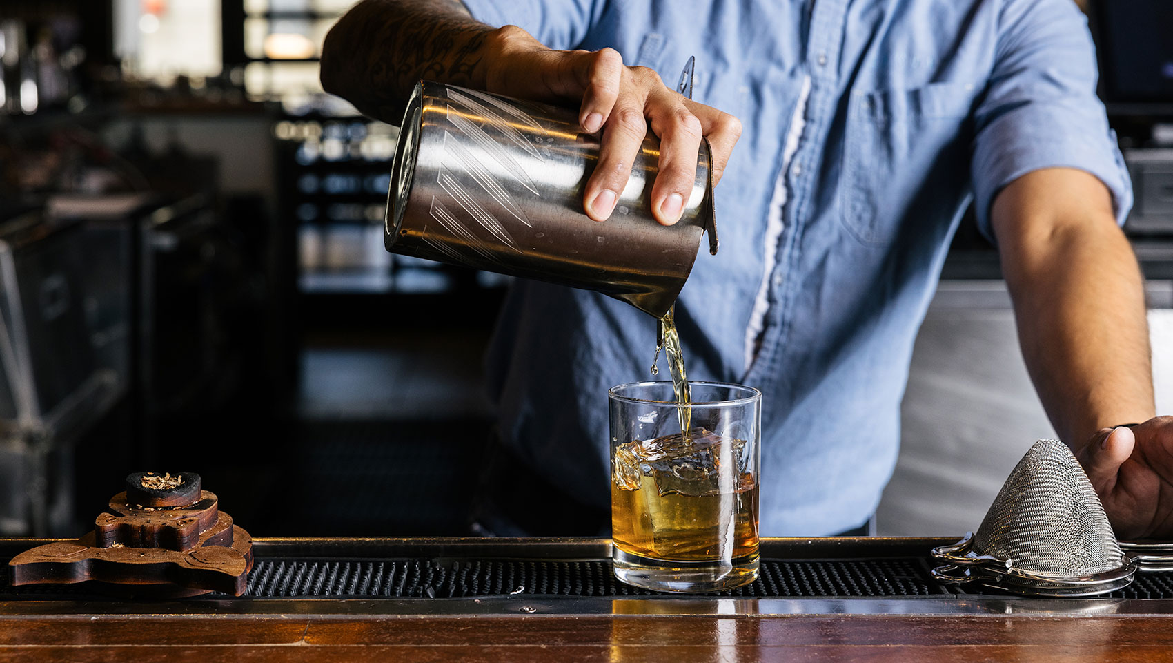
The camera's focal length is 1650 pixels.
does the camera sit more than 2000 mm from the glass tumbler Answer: no
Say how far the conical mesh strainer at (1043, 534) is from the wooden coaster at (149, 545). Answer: 463 mm
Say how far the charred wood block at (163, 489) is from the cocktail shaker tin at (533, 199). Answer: 244 mm
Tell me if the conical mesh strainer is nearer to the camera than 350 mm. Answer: no
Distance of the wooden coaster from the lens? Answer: 849 mm
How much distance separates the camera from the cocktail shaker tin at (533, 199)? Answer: 837 mm
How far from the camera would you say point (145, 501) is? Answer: 863 mm
